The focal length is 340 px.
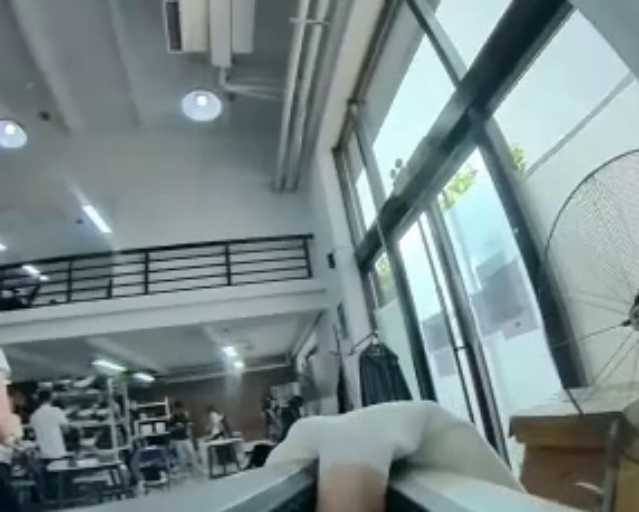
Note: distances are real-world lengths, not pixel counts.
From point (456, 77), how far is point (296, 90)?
2.683m

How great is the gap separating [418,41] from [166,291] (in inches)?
169.56

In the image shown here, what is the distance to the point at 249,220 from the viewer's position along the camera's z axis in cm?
553.3

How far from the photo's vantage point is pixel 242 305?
187.40 inches

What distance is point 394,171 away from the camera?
3108 millimetres

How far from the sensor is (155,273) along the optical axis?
15.751 ft

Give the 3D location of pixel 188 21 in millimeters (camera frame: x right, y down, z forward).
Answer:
(-1520, -2689, 3453)

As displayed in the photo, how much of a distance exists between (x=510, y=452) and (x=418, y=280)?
1622 mm

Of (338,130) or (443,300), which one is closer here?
(443,300)

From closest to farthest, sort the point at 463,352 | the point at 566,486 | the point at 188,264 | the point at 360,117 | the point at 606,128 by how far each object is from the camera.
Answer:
the point at 566,486 → the point at 606,128 → the point at 463,352 → the point at 360,117 → the point at 188,264

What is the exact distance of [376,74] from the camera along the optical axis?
365.3 centimetres

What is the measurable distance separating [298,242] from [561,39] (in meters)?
4.552

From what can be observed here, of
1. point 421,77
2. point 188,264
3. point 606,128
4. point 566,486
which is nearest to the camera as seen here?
point 566,486

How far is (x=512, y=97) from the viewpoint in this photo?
1.770 meters

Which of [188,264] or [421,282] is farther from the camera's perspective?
[188,264]

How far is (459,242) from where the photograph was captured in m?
2.385

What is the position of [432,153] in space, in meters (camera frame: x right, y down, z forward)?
(0.850, -0.802, 2.479)

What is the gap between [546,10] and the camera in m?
1.346

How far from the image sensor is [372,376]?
2799 millimetres

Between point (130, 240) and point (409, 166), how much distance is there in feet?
14.032

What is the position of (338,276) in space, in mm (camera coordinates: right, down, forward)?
(243, 261, 4373)

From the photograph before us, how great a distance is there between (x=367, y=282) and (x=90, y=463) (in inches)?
138.39

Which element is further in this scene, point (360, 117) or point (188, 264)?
point (188, 264)
